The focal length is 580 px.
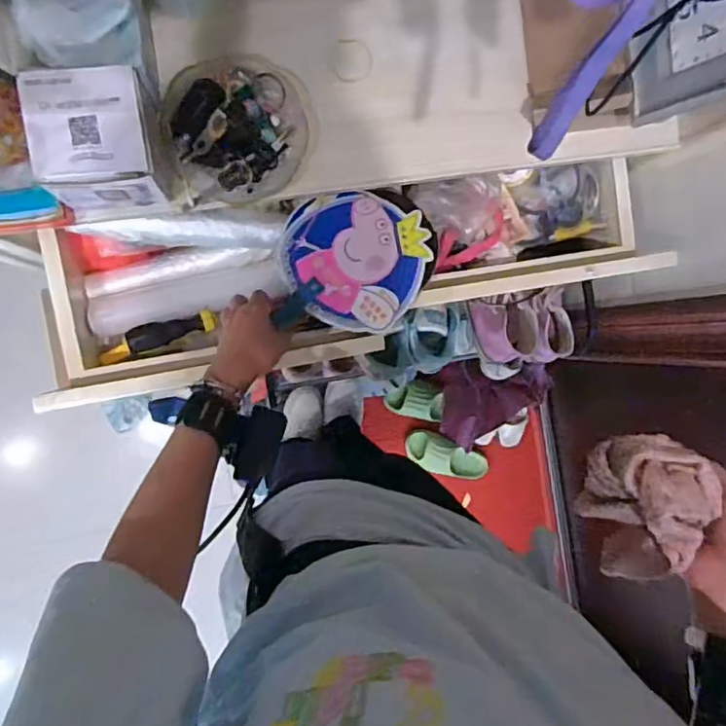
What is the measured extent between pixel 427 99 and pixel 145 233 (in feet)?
1.187

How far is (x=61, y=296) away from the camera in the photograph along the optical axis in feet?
2.145

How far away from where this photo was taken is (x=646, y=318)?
0.934 m

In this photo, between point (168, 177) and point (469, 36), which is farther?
point (469, 36)

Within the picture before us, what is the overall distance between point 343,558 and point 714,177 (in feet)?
2.268

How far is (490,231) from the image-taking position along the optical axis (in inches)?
30.61

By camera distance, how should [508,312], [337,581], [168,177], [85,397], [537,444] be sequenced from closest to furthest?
[337,581], [168,177], [85,397], [508,312], [537,444]

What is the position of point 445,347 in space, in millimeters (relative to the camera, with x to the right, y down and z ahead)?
(151, -28, 1061)

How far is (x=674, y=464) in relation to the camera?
471 mm

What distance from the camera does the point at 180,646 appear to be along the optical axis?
33.8cm

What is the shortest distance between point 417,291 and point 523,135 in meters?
0.242

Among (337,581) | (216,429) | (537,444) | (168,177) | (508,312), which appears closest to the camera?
(337,581)

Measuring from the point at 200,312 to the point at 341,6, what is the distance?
377mm

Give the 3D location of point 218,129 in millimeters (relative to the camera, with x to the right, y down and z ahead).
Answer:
(-148, -239, 593)

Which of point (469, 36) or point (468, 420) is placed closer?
point (469, 36)

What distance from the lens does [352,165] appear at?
0.685 metres

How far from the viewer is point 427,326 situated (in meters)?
1.025

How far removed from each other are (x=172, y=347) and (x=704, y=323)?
0.747m

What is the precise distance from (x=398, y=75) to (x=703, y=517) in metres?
0.537

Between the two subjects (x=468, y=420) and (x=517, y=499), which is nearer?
(x=468, y=420)

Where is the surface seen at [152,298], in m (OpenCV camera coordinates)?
(-0.260, -0.080, 0.715)

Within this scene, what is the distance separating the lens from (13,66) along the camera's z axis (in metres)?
0.500

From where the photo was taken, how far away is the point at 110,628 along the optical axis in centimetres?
32.8
